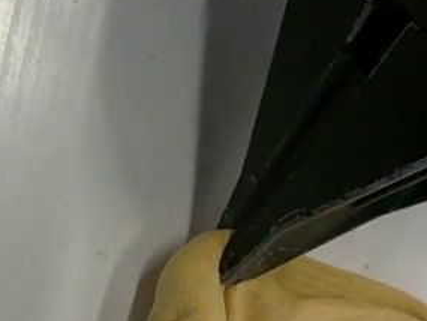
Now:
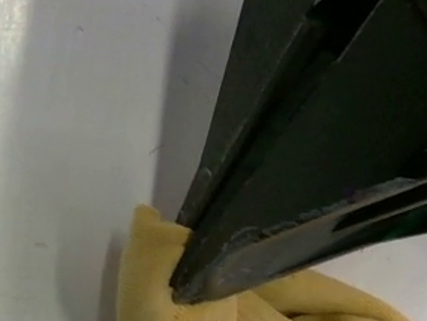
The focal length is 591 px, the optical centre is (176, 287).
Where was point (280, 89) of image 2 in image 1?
moved
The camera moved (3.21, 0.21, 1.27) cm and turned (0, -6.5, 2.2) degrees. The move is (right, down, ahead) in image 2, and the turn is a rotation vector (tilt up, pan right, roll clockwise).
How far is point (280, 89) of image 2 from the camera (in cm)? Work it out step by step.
Same point in image 1: it moved, so can't triangulate
Depth ≈ 9.1 cm
